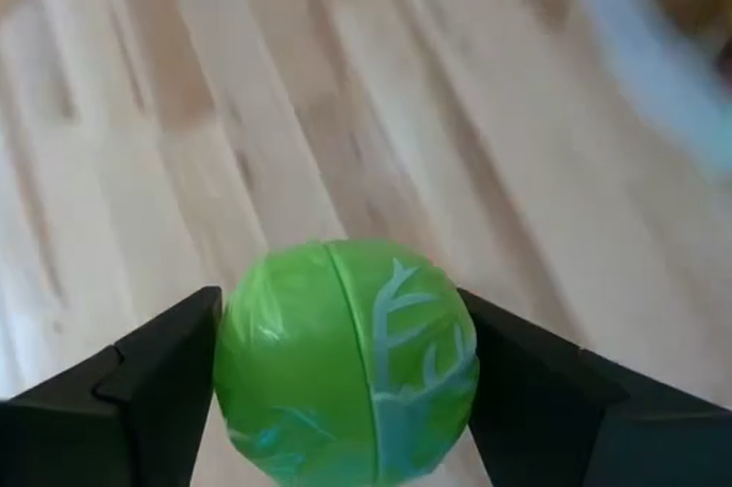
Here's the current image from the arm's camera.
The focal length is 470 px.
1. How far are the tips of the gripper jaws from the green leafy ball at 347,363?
3.7cm.
